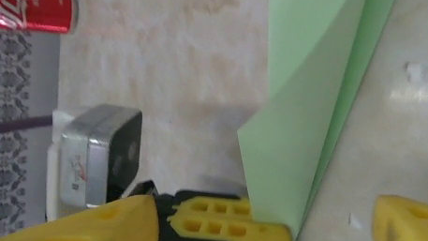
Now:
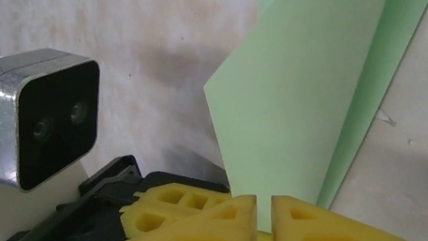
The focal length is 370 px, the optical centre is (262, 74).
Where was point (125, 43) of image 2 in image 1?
[167, 99]
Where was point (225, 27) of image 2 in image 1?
[237, 75]
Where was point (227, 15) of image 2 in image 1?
[238, 67]
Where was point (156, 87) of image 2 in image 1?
[190, 127]
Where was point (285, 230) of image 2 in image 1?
on the gripper
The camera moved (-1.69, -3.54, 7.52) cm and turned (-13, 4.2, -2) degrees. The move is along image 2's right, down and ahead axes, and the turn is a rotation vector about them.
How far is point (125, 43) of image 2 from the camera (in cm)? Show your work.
Match in image 1: (167, 99)
Lens distortion: small
Without the rotation = (167, 99) rotated by (13, -4.2, 2) degrees = (137, 10)
Disparity in y = 10 - 43 = -33 px
Pixels from centre = 10 - 74 = -64 px
Depth = (focal length * move down - pixels from centre * move ahead) / disparity = (370 * (-3.54) - (-64) * 7.52) / (-33) = (-1309.8 - (-481.28)) / (-33) = -828.52 / (-33) = 25.1 cm
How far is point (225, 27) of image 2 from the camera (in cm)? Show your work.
Match in image 1: (237, 75)
Lens distortion: small
Without the rotation = (237, 75) rotated by (13, -4.2, 2) degrees = (210, -12)
Disparity in y = -12 - 27 = -39 px
Pixels from centre = -12 - 74 = -86 px
Depth = (focal length * move down - pixels from centre * move ahead) / disparity = (370 * (-3.54) - (-86) * 7.52) / (-39) = (-1309.8 - (-646.72)) / (-39) = -663.08 / (-39) = 17.0 cm
